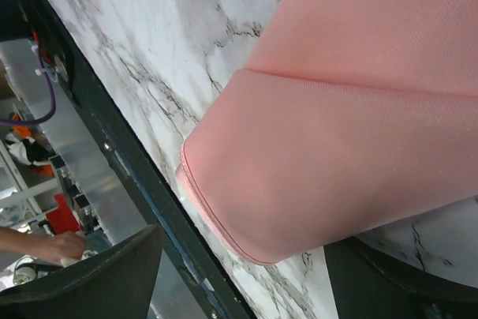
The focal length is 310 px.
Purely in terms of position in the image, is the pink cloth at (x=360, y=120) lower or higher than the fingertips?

higher

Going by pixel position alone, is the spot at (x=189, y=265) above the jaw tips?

no

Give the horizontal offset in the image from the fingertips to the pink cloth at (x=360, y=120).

35 millimeters right

